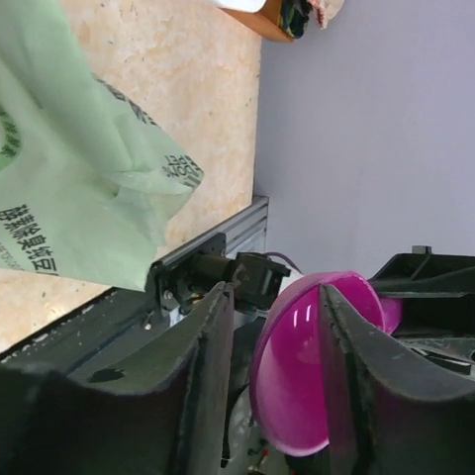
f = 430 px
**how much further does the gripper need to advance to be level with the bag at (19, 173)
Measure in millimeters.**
Approximately 33 millimeters

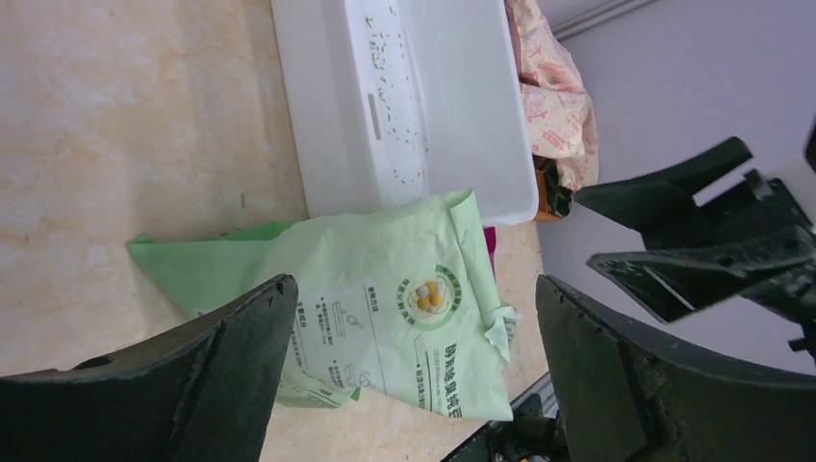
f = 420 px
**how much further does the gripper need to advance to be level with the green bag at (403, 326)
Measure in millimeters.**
Approximately 57 millimeters

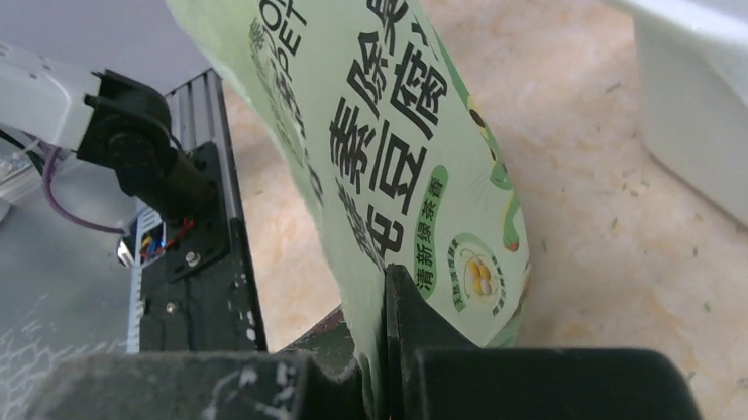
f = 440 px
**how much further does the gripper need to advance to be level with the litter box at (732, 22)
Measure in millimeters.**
Approximately 94 millimeters

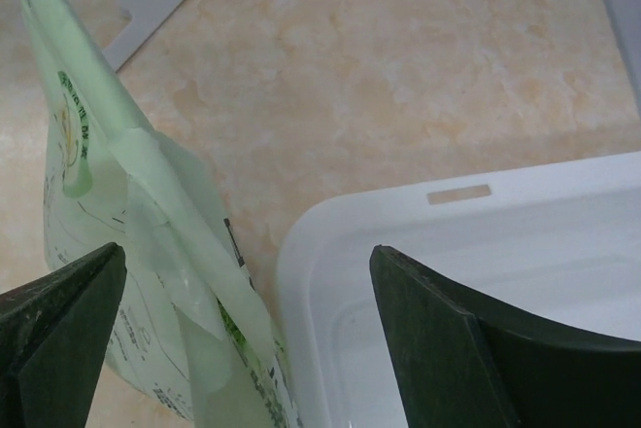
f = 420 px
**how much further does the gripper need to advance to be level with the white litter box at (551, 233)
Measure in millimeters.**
Approximately 135 millimeters

